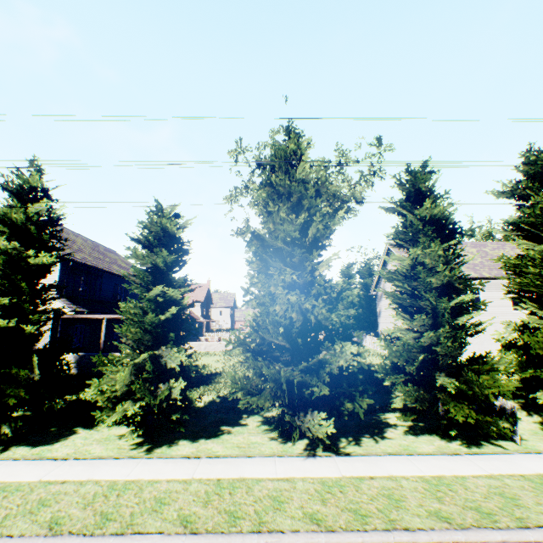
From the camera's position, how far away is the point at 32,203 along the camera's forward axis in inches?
454

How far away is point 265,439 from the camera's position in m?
9.81

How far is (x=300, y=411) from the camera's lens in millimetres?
8758

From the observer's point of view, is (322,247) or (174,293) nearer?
(174,293)

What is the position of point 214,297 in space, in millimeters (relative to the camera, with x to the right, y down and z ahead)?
(-16242, 7339, 77000)

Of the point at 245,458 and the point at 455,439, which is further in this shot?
the point at 455,439

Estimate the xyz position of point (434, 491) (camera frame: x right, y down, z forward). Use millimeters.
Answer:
(3936, 5306, 6543)

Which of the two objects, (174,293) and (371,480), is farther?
(174,293)

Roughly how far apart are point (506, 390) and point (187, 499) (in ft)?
32.6

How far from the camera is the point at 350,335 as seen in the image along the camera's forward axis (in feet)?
34.8

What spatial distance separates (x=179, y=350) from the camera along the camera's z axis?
10.7 meters

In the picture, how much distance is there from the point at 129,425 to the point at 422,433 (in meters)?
10.6

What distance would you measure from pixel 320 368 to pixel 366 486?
3208 mm

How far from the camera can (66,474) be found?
7391 mm

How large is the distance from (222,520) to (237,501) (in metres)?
0.67

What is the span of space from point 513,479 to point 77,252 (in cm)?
2610

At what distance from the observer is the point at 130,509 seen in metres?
5.98

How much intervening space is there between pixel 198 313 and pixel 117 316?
36.3 meters

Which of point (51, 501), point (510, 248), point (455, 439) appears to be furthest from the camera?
point (510, 248)

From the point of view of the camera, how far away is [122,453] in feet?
28.8

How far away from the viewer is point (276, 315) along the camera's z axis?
1034 centimetres

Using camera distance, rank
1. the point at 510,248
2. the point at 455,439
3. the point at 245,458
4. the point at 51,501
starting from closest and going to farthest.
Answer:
the point at 51,501 < the point at 245,458 < the point at 455,439 < the point at 510,248

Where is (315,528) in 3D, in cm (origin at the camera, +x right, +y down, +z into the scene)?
(87, 511, 541)
